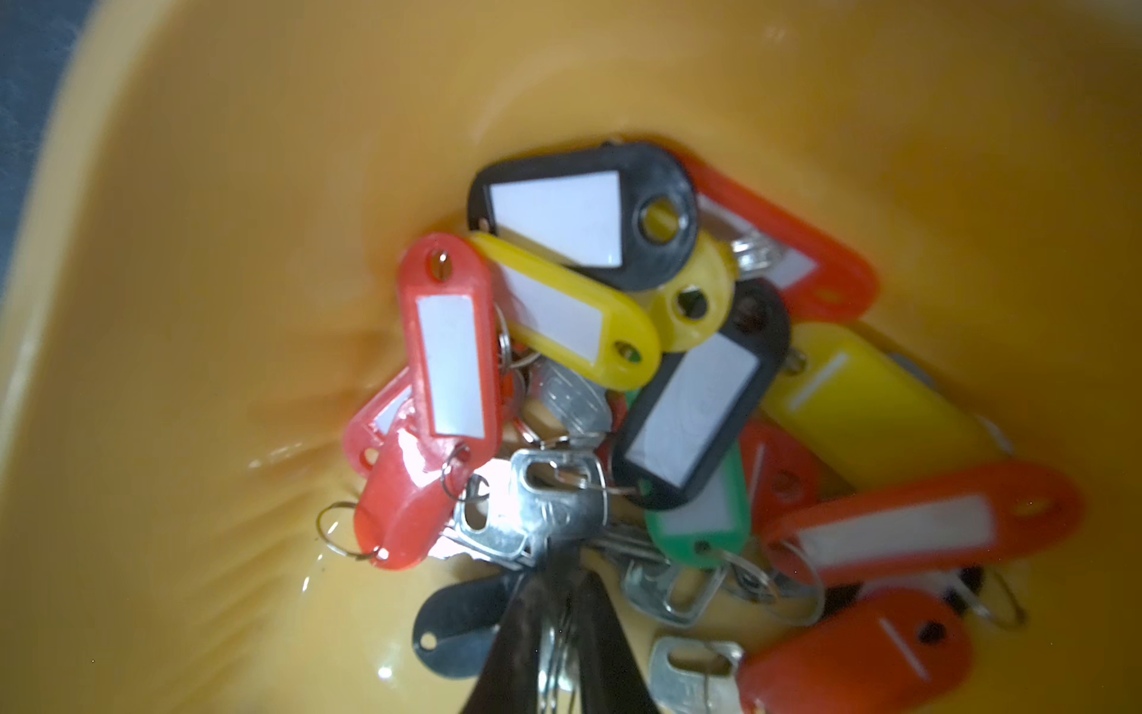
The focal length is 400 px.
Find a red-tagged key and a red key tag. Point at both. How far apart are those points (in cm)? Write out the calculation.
Red-tagged key: at (985, 514), depth ≈ 6.9 cm
Red key tag: at (442, 276), depth ≈ 8.3 cm
Difference in the image plane ≈ 10.6 cm
Depth difference = 8.3 - 6.9 = 1.4 cm
Total distance = √(difference in the image plane² + depth difference²) = √(10.6² + 1.4²) = 10.7 cm
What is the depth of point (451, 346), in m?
0.084
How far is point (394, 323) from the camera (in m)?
0.093
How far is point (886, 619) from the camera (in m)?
0.083
